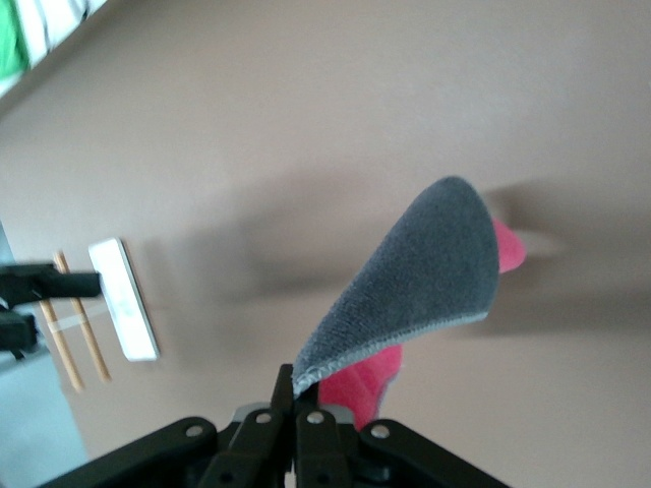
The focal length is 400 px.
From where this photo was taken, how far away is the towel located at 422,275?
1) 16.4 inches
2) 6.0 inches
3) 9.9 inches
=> 2) 6.0 inches
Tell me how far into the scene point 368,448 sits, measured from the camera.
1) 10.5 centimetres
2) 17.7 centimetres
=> 1) 10.5 centimetres
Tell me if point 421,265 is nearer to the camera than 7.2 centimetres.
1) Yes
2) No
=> 2) No
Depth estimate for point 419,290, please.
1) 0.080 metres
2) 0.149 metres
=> 2) 0.149 metres
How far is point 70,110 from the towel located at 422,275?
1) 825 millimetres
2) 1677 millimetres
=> 1) 825 millimetres
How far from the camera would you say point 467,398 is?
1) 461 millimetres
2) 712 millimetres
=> 1) 461 millimetres
